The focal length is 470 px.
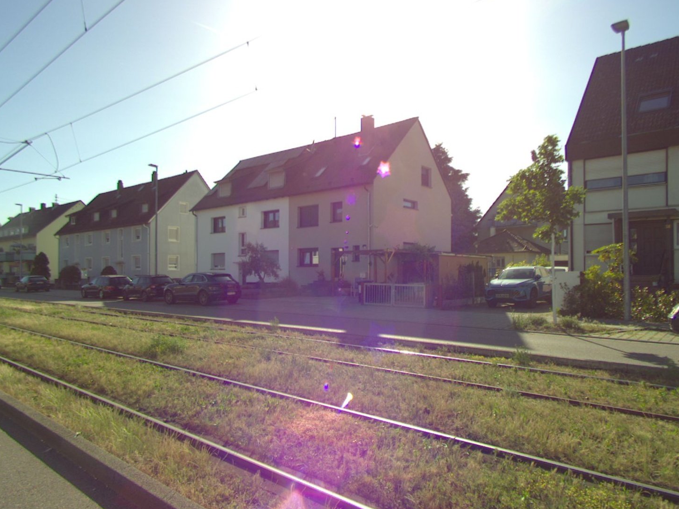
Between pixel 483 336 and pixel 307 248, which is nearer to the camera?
pixel 483 336

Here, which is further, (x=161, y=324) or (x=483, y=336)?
(x=161, y=324)

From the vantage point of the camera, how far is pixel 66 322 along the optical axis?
13534 mm

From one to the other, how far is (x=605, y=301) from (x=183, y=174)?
46.4 metres

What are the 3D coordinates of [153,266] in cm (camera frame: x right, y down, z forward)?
(-1776, 110, 4482)

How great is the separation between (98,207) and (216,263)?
94.8ft

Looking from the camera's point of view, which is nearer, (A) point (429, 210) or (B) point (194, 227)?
(A) point (429, 210)

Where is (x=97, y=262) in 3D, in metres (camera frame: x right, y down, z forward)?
(-26.54, 0.83, 51.32)

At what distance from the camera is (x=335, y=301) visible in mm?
22743

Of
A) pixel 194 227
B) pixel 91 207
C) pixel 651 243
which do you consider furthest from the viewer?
pixel 91 207

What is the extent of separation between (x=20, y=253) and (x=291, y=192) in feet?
168

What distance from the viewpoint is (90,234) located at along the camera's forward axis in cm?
5246

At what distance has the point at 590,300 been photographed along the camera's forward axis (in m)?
14.7

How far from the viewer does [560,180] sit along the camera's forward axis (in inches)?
458

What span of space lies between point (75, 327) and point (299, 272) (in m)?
19.7

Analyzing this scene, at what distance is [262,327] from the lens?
485 inches

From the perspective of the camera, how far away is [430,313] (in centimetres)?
1640

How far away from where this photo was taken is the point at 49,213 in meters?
71.6

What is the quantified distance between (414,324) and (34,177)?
1785 cm

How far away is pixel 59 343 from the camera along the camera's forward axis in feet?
29.8

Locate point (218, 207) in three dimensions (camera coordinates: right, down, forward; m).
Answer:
(-9.63, -3.62, 37.42)

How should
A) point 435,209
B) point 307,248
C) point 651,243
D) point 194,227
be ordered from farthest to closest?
point 194,227 > point 435,209 > point 307,248 > point 651,243

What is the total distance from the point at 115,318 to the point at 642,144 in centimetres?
2064
